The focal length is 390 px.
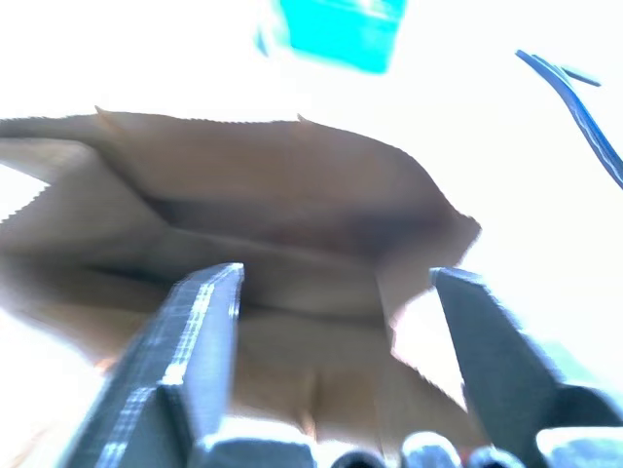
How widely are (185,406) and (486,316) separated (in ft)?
0.19

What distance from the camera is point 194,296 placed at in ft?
0.24

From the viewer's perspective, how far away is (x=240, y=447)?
5.3 centimetres

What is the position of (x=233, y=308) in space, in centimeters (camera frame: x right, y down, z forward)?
(-1.7, 1.7, 8.9)

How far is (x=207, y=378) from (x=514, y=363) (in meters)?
0.06

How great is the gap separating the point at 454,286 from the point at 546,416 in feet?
0.12

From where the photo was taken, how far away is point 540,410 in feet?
0.20

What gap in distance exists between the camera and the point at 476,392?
0.259 ft

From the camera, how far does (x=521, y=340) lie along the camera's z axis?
2.61 inches

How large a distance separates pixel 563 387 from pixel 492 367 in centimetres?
1.7

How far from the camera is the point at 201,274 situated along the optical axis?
83 millimetres

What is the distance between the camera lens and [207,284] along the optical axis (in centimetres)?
7.8

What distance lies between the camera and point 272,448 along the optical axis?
5.4 centimetres

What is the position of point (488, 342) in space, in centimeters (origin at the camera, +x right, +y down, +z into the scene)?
(3.6, 2.2, 7.6)

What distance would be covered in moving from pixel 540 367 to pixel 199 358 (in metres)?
0.06

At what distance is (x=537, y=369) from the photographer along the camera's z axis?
2.45 inches

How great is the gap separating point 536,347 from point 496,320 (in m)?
0.01

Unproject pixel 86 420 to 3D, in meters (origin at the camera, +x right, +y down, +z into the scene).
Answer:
(-0.031, 0.026, 0.053)
